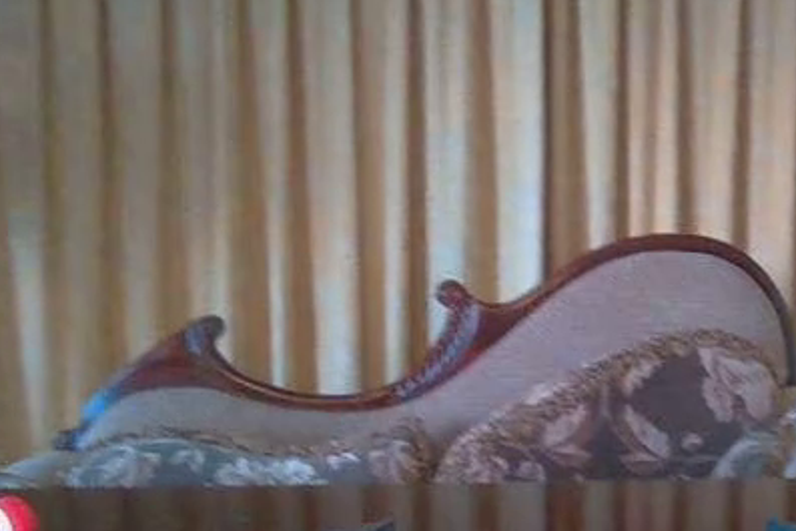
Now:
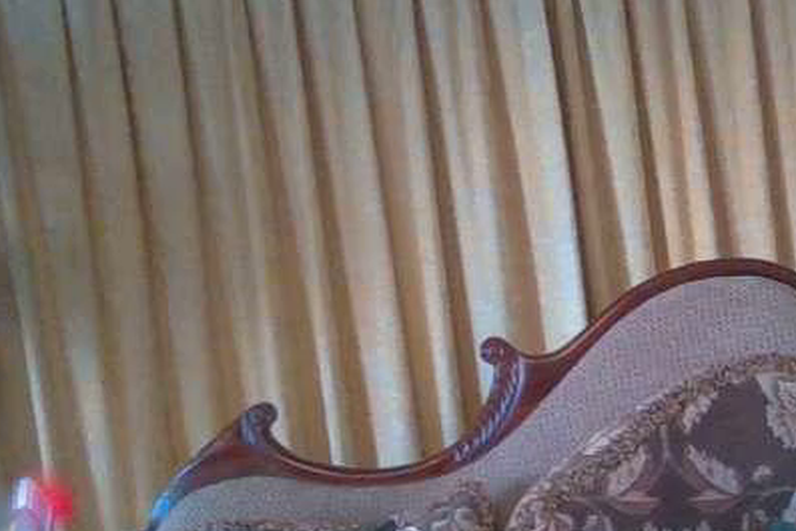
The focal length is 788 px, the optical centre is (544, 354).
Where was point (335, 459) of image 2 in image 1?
[277, 380]
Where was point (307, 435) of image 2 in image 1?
[251, 353]
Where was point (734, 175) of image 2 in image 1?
[703, 156]
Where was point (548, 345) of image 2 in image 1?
[501, 295]
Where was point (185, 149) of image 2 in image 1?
[156, 48]
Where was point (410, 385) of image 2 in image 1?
[359, 319]
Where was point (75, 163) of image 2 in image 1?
[36, 45]
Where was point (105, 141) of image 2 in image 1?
[71, 26]
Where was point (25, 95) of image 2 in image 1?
out of view
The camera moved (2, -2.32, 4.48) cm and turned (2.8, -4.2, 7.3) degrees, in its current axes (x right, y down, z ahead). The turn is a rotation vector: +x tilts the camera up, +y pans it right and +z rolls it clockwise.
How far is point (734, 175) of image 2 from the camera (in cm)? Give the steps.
In image 1: (703, 156)
Lens distortion: small
With the camera's turn undone = (703, 156) rotated by (-2.8, 4.2, -7.3) degrees = (737, 171)
Disparity in y = 171 − 175 = -4 px, too small to triangulate
Estimated depth ≈ 233.1 cm
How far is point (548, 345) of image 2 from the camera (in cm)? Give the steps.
In image 1: (501, 295)
Lens distortion: small
With the camera's turn undone = (501, 295) rotated by (-2.8, 4.2, -7.3) degrees = (554, 336)
Disparity in y = 336 − 345 = -9 px, too small to triangulate
Estimated depth ≈ 230.3 cm
